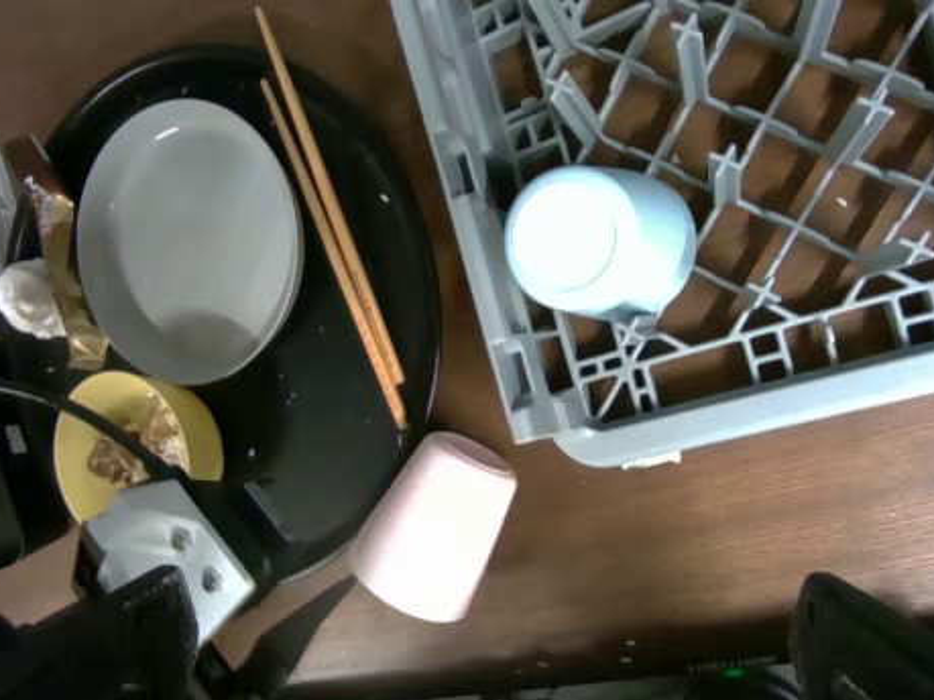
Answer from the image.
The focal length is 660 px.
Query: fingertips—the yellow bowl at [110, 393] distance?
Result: 44.0 cm
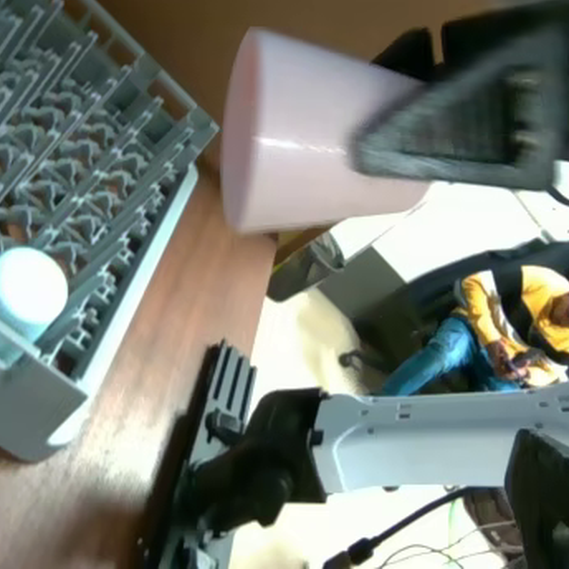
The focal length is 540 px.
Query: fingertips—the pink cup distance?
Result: 14.3 cm
